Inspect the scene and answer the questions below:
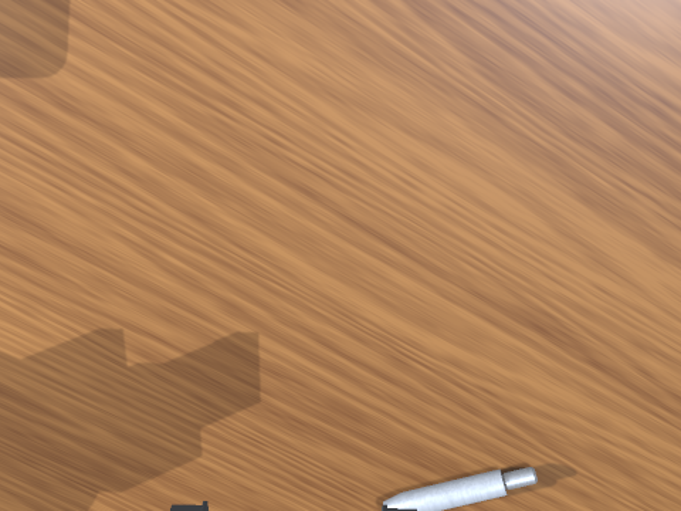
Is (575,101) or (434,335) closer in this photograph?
(575,101)

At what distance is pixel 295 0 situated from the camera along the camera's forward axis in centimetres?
20.1

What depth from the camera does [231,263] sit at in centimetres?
23.3

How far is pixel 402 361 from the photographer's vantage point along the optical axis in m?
0.245

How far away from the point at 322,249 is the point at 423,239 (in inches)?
1.16

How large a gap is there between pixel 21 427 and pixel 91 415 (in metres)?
0.024

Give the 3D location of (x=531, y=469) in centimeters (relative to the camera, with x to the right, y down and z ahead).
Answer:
(6.3, 7.0, 25.6)

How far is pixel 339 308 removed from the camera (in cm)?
23.8

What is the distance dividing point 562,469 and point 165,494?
0.443 ft

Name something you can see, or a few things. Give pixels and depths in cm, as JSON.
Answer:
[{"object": "plug", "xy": [463, 490], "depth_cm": 25.7}]

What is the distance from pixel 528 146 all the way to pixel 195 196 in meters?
0.094

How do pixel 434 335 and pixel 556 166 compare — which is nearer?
pixel 556 166

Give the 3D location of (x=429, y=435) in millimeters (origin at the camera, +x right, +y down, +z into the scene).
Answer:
(29, 59, 257)

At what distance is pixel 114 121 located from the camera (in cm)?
21.6

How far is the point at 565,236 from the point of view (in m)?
0.225

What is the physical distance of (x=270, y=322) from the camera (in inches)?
9.50

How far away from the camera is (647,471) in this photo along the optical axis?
261 millimetres

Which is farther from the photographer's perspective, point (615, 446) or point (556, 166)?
point (615, 446)
